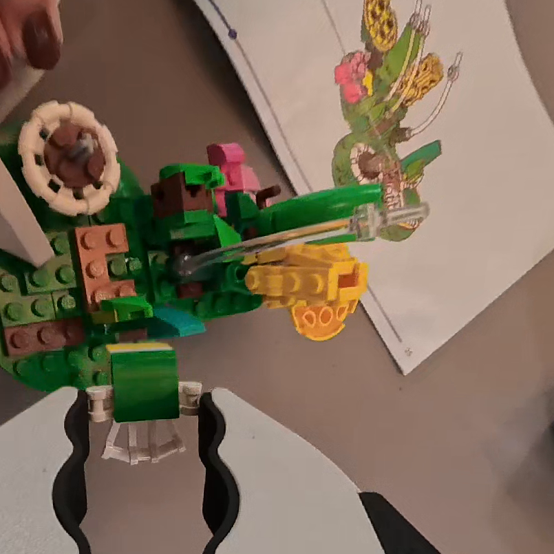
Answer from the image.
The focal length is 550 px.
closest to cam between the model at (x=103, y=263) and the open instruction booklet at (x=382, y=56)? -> The model.
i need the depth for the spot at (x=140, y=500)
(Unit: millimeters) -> 211mm.
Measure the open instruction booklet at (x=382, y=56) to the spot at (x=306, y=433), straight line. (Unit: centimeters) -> 16.0cm.
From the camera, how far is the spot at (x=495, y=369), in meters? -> 0.295m.
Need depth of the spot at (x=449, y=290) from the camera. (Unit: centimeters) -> 28.7cm.
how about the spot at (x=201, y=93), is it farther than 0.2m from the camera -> Yes.
